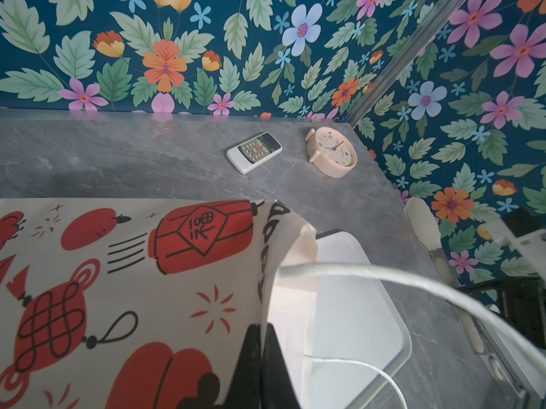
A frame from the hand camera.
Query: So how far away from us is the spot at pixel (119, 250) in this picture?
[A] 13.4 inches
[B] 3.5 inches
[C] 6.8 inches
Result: C
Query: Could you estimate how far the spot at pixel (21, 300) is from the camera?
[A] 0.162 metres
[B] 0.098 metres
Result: A
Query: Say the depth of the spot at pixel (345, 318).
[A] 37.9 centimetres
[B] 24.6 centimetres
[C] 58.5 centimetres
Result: A
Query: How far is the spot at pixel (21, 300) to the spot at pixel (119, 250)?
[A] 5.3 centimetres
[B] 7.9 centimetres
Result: B
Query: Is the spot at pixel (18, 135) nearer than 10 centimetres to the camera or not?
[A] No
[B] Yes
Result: A
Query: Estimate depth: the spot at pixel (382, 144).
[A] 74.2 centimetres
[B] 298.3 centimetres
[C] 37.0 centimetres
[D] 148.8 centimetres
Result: A
